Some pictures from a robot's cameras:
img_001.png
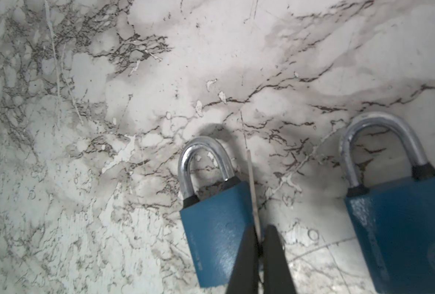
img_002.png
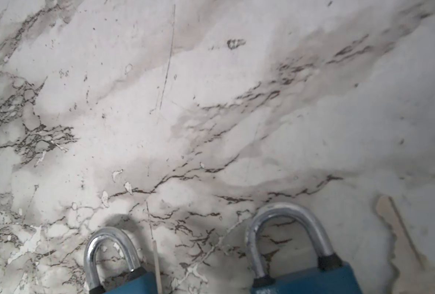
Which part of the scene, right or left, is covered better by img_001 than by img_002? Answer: left
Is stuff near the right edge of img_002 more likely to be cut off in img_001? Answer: yes
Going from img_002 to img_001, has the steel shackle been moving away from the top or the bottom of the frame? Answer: the bottom
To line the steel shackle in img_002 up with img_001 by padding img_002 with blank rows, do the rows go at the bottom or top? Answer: bottom
